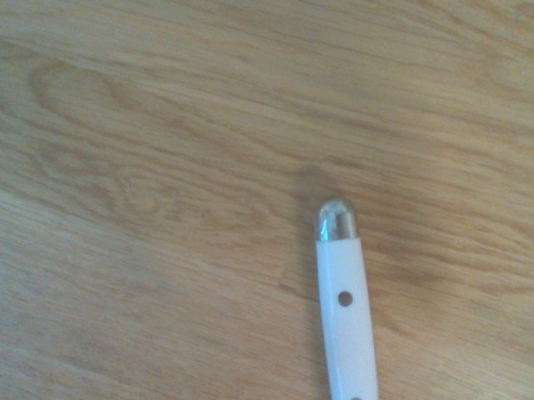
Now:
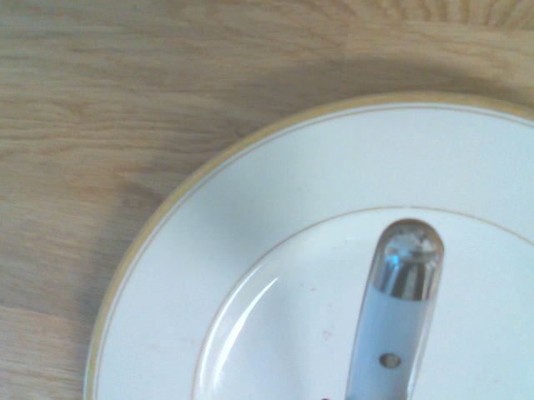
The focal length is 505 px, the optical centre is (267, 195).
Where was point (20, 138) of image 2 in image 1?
[452, 263]
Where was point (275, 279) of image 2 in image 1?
out of view
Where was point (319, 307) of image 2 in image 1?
out of view
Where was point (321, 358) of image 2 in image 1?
out of view
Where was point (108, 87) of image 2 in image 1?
out of view
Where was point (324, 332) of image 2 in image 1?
out of view
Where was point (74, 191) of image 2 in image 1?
[515, 349]
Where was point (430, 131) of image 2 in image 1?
out of view
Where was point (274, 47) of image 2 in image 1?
out of view
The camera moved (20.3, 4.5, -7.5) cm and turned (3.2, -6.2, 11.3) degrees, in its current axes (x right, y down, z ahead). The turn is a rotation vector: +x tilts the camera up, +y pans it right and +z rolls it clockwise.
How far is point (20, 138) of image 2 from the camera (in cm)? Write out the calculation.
In image 1: (452, 263)
Lens distortion: small
Corrected for the turn = (452, 263) rotated by (-3.2, 6.2, -11.3) degrees = (532, 250)
Disparity in x = 532 - 20 = 512 px
Pixels from centre = 532 - 267 = 265 px
Depth = (focal length * move right - pixels from centre * move ahead) / disparity = (505 * 20.3 - 265 * (-7.5)) / 512 = (10251.5 - (-1987.5)) / 512 = 12239 / 512 = 23.9 cm
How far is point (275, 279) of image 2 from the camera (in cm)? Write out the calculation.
In image 1: out of view, so can't triangulate
Depth ~ 21.1 cm
